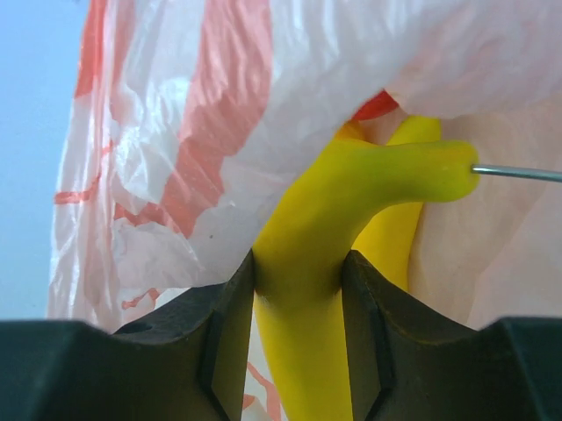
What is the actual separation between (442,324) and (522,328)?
4.5 cm

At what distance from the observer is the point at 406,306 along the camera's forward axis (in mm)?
85

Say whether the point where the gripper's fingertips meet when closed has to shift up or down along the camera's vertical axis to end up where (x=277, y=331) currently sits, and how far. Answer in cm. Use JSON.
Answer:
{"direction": "down", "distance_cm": 2.5}

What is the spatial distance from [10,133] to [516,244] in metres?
0.577

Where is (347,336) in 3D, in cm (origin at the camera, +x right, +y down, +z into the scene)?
(2.1, 4.0, 11.9)

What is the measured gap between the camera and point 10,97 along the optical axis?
20.10 inches

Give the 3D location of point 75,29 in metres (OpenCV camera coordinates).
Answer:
(-0.291, -0.257, 0.554)

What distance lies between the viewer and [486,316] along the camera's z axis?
0.196 metres

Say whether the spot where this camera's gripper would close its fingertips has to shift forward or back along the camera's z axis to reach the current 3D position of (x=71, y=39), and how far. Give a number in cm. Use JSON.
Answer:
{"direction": "forward", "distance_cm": 40.1}

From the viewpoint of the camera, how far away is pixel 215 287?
0.101 metres

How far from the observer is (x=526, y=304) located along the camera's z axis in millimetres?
177

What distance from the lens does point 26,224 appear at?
504mm

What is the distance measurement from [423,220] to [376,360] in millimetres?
169

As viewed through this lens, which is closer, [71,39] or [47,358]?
[47,358]

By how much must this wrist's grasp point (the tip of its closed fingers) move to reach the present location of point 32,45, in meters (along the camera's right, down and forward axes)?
(-0.340, -0.240, 0.378)

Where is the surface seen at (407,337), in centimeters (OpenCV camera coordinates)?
(2.1, 2.1, 6.2)

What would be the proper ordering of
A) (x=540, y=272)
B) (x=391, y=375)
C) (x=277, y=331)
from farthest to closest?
1. (x=540, y=272)
2. (x=277, y=331)
3. (x=391, y=375)

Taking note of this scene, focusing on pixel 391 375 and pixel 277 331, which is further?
pixel 277 331

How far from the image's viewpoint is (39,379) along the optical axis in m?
0.031

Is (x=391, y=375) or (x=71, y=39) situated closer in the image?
(x=391, y=375)

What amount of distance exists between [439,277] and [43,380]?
220 millimetres

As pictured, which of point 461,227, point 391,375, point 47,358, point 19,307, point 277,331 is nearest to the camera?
point 47,358

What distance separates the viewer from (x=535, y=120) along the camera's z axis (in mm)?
165

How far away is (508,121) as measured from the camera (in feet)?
0.576

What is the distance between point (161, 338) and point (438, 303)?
0.643 ft

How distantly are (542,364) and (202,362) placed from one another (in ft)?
0.168

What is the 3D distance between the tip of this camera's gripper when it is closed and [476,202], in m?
0.109
